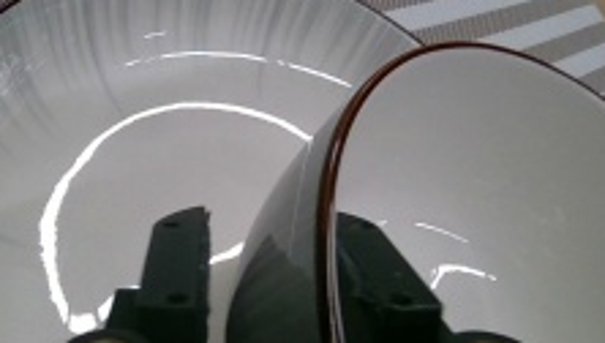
Operator: Estimate the true distance between the wider white dish at <42, 213> and the spot at <9, 181>. Measure in centimeters. Number only.
Robot: 1.0
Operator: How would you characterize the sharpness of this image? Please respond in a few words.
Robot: Somewhat soft and low in resolution.
Operator: Camera-to-spot at <9, 181> range in centimeters? Number only.
Robot: 11.9
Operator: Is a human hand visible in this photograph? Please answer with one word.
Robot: No
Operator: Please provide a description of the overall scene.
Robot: Two dark gripper fingers are positioned on either side of the brown-rimmed edge of a pale, bowl-like vessel. Behind and to the left lies a wider, glossy white dish with bright curved reflections. A striped surface in light and brownish-grey tones is visible at the upper right.
